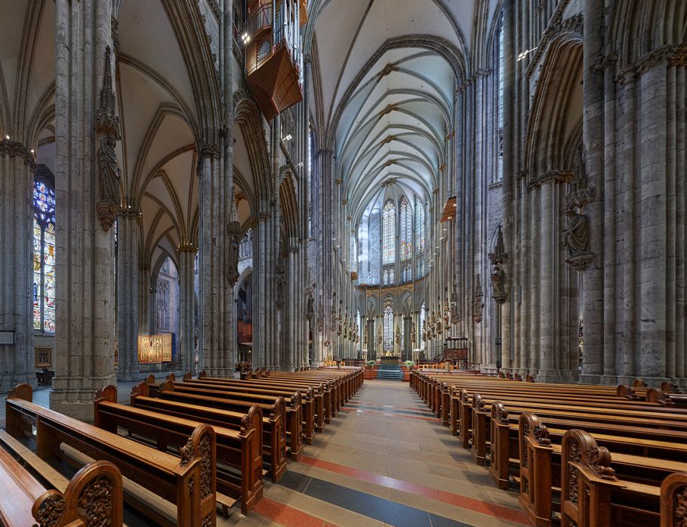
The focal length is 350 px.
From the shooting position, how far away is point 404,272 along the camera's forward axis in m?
47.0

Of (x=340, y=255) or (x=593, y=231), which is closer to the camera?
(x=593, y=231)

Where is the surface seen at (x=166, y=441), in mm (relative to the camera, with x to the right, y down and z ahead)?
(-2022, 2027, 4000)

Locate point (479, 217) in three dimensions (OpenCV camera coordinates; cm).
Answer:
(777, -265, 1998)

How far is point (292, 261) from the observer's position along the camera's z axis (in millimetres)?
19838

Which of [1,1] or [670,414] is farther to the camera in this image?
[1,1]

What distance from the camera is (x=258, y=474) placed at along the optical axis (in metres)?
3.55

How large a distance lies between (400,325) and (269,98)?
3721 cm

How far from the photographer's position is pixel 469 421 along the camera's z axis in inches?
220

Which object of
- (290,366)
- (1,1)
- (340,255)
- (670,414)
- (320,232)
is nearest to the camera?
(670,414)

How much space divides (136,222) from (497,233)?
18176 millimetres

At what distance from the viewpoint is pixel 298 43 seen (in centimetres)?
1529

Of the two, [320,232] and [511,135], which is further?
[320,232]

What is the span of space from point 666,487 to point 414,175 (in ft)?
147

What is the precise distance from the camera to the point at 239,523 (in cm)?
309

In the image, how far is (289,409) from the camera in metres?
4.79

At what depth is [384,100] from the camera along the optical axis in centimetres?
3337

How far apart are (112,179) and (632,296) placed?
10.4 meters

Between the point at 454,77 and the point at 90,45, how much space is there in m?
24.7

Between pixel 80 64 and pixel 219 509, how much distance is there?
7488 mm

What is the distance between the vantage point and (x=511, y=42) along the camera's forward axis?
14.5 metres

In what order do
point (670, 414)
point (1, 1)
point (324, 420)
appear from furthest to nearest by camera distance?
point (1, 1)
point (324, 420)
point (670, 414)

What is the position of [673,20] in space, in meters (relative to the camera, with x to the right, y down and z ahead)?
(6.71, -4.94, 7.07)
